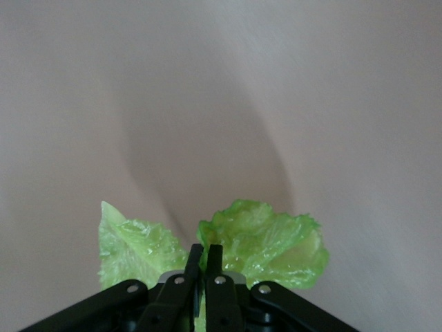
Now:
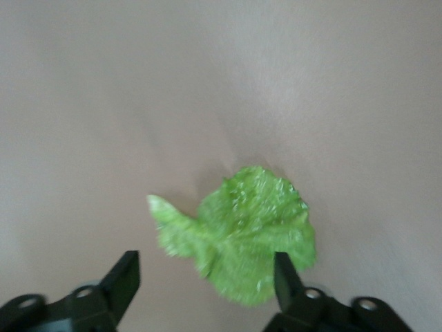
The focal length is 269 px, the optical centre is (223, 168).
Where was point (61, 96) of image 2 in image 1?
out of view
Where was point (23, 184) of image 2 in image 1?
out of view
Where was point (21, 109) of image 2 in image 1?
out of view
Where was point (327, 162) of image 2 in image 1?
[297, 49]
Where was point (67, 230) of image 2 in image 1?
[27, 139]
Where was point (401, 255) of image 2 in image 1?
[365, 144]
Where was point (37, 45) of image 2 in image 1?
out of view
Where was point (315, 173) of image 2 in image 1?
[284, 61]
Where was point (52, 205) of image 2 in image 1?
[9, 112]
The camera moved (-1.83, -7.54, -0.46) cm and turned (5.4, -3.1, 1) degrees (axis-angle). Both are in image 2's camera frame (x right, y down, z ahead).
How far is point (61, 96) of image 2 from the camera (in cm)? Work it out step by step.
Match in image 1: out of view, so can't triangulate
Depth by eye ~ 31.0 cm
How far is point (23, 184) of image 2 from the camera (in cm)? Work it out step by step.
Match in image 1: out of view, so can't triangulate
Depth by eye ~ 33.5 cm
